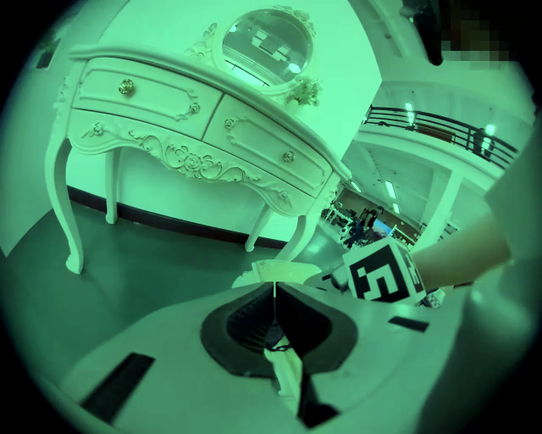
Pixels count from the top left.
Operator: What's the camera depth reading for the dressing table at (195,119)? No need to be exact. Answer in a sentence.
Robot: The photo places the dressing table at (195,119) at a depth of 212 mm.
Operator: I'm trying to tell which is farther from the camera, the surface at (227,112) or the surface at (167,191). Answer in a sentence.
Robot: Of the surface at (227,112) and the surface at (167,191), the one with the larger depth is the surface at (167,191).
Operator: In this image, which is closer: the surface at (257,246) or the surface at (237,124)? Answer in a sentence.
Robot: The surface at (257,246) and the surface at (237,124) differ in depth, and the closer of them is the surface at (237,124).
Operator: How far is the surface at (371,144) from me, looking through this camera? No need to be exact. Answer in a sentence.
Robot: Judging by eye, the surface at (371,144) is 2460 mm from the camera.
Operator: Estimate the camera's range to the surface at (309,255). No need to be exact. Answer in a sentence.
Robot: The estimated depth of the surface at (309,255) from the camera is 1570 mm.
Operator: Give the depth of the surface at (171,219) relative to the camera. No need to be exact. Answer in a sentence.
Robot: The depth of the surface at (171,219) is 688 mm.
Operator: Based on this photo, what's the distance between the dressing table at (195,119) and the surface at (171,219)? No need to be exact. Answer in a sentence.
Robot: The segment joining the dressing table at (195,119) and the surface at (171,219) has a length of 706 mm.
